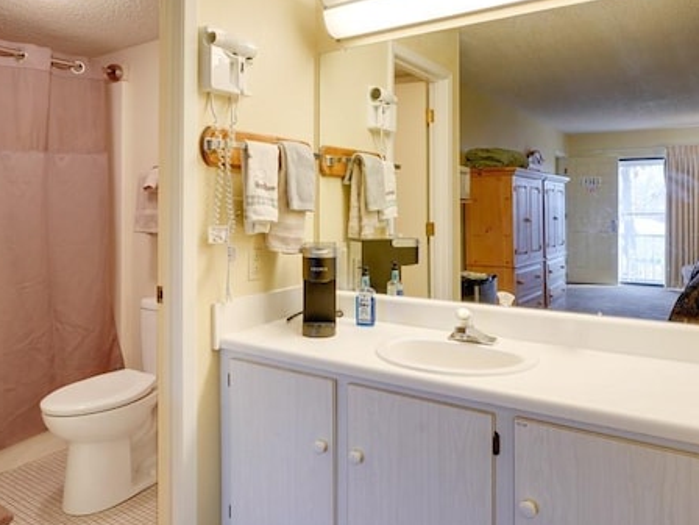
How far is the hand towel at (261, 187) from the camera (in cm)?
182.8
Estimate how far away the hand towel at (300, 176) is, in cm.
197.0
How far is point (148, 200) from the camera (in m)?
3.000
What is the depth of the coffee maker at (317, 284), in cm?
186.8
